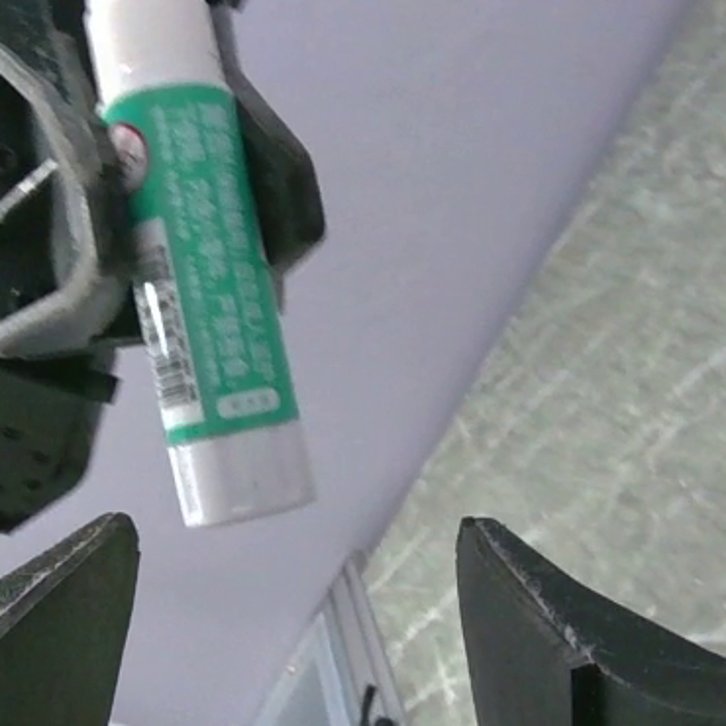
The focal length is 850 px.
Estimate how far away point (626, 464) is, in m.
0.516
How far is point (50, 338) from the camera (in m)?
0.162
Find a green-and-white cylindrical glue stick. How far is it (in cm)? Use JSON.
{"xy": [195, 254], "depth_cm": 11.1}
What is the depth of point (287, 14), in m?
0.611
